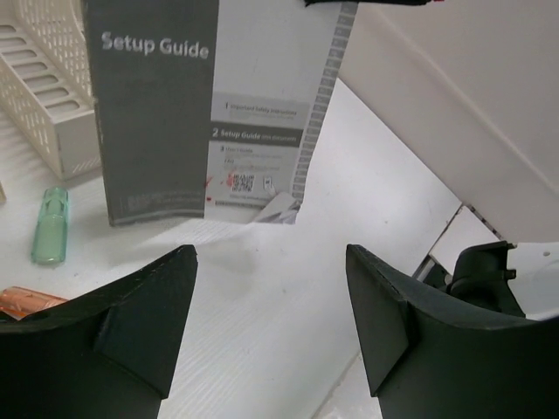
What's the camera's distance to the booklet at pixel [210, 105]? Tell me briefly.
Answer: Approximately 26.3 centimeters.
What's the camera depth reading for the green marker at pixel [50, 225]? Tell me briefly.
Answer: That's 33.0 centimeters.
How far apart, point to point, are the green marker at pixel [50, 225] and the spot at [430, 295]? Tell me briefly.
Answer: My estimate is 35.9 centimeters.
the spot at [430, 295] further than 20 centimeters from cam
True or false?
Answer: false
How far does the spot at [16, 65] lie from the point of view of this shot? Tell me briefly.
Answer: Maybe 41.3 centimeters.
